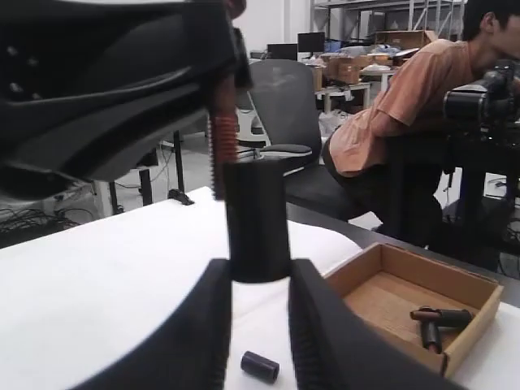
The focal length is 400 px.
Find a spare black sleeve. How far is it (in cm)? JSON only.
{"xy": [260, 366], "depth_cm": 37.5}
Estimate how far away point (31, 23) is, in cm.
11.2
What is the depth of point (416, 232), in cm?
153.2
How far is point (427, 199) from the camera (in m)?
1.485
